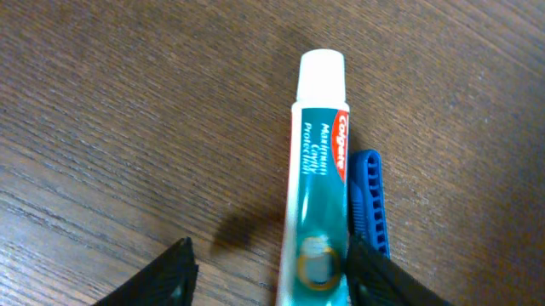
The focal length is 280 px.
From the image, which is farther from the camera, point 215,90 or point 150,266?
point 215,90

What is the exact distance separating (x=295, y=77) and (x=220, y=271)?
0.086m

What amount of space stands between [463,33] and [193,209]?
151 mm

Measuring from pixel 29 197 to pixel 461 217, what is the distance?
6.98 inches

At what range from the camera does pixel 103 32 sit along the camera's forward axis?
11.2 centimetres

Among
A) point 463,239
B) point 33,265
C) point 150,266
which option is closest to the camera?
point 150,266

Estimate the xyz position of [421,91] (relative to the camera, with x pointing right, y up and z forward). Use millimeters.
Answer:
(69, 29, 128)

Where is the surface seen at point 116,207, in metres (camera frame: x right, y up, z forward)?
(-0.060, -0.021, 0.105)

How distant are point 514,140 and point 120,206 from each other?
0.587ft

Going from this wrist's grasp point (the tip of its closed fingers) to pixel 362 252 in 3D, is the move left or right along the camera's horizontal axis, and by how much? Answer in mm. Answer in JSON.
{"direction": "right", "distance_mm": 27}

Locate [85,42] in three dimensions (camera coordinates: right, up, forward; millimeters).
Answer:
(-76, 45, 110)

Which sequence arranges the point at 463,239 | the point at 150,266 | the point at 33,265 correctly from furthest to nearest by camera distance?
1. the point at 463,239
2. the point at 33,265
3. the point at 150,266

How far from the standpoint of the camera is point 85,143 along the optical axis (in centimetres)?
10.6

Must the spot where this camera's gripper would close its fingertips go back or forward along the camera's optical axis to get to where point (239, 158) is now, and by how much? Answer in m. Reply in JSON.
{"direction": "forward", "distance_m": 0.018}

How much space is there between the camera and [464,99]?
0.131 meters

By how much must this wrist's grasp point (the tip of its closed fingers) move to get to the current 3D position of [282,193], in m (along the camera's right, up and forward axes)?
(0.005, 0.018, 0.019)

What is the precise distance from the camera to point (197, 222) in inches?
4.27

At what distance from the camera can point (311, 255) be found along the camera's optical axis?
9.3cm

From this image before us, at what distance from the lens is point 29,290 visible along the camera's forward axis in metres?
0.098

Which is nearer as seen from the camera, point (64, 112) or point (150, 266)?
point (150, 266)

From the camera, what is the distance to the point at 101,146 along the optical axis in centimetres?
10.7

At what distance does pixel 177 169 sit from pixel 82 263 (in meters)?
0.048

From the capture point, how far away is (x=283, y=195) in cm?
11.4

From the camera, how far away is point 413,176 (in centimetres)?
12.3

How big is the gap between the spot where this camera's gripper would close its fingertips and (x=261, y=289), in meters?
0.024

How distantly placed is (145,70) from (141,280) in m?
0.082
